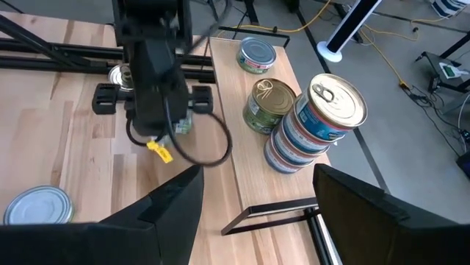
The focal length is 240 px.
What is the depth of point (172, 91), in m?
0.264
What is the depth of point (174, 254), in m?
0.071
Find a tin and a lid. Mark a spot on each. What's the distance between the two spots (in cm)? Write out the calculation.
Tin: pixel (330, 105), depth ≈ 30.6 cm
Lid: pixel (41, 206), depth ≈ 39.9 cm
Gap in the image plane ≈ 48.2 cm
Depth gap = 39.9 − 30.6 = 9.3 cm
Total distance = √(gap in the image plane² + depth gap²) = √(48.2² + 9.3²) = 49.1 cm
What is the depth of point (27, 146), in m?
0.450
